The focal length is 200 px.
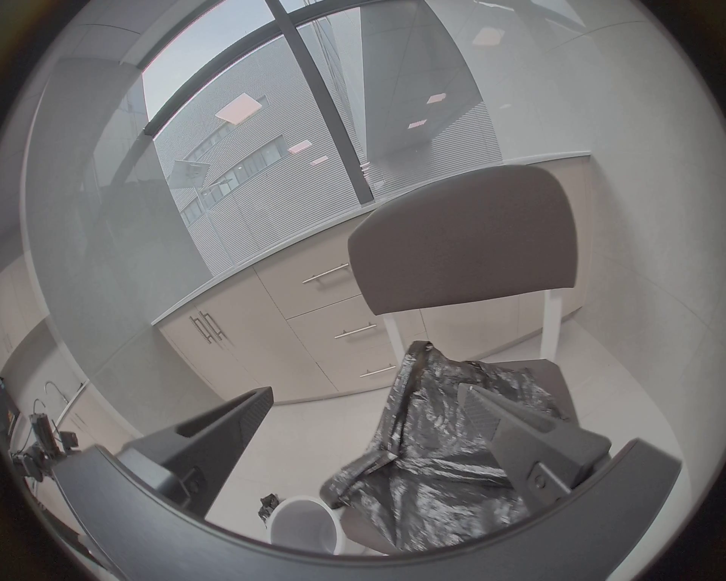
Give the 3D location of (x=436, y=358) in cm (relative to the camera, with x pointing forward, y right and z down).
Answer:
(34.0, 13.7, 12.4)

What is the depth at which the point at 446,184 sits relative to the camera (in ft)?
0.823

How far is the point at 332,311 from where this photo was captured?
642mm

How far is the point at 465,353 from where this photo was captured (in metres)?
0.715

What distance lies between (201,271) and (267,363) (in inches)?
27.51

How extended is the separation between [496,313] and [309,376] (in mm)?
797

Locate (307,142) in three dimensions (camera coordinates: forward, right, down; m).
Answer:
(0.625, -0.211, -0.572)

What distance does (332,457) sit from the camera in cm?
67.1

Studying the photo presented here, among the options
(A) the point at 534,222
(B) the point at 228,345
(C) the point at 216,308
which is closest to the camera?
(A) the point at 534,222

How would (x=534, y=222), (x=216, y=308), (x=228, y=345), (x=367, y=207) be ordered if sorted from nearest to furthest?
(x=534, y=222)
(x=367, y=207)
(x=216, y=308)
(x=228, y=345)

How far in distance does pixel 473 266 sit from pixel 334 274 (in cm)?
39.7

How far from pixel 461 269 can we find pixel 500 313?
49.8 cm

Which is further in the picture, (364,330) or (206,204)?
(206,204)

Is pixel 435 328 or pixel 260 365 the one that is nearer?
pixel 435 328

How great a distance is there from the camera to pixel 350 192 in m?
0.720

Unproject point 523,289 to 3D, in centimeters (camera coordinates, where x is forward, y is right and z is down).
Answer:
(26.3, 26.2, -0.2)

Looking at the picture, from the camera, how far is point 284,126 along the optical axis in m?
0.612

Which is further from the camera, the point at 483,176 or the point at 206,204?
the point at 206,204

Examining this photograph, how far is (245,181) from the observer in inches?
28.73

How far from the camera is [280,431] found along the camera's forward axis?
2.820 feet

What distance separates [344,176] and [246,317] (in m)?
0.653

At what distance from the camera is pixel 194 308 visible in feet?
2.158

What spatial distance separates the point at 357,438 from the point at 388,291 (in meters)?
0.733
